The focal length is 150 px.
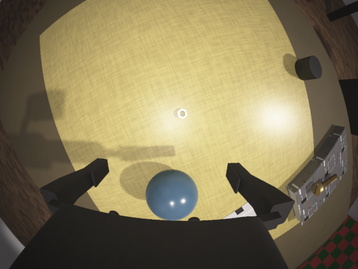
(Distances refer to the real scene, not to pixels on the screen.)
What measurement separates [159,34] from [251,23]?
126 millimetres

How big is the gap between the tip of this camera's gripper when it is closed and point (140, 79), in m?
0.102

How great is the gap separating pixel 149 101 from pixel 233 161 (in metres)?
0.126

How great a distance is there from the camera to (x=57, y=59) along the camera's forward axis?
0.141 m

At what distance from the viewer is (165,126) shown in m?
0.166

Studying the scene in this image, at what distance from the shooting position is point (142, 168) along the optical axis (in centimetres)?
17.4

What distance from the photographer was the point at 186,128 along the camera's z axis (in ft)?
0.549

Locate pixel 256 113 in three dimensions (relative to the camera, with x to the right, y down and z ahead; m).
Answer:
(0.098, -0.026, 0.168)

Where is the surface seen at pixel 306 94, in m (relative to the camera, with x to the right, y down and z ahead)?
(0.202, -0.063, 0.166)

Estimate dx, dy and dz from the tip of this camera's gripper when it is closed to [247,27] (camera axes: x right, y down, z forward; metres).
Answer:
(0.103, -0.171, 0.028)

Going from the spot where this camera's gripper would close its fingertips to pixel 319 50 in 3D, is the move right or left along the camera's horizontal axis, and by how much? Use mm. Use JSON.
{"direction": "right", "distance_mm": 273}

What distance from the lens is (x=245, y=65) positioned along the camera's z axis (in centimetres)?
15.7

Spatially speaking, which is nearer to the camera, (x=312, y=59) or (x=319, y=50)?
(x=312, y=59)

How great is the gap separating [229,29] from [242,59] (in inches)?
1.66

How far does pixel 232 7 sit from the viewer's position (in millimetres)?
140

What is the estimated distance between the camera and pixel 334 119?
17.9cm

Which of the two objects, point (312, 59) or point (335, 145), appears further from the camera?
point (335, 145)

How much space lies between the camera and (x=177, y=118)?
0.165 meters

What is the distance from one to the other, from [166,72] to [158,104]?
0.120ft

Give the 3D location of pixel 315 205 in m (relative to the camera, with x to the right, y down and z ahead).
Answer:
(0.273, 0.143, 0.181)

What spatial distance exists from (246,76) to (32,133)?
32.9 centimetres

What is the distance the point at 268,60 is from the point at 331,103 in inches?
7.08

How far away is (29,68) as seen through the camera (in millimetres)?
137
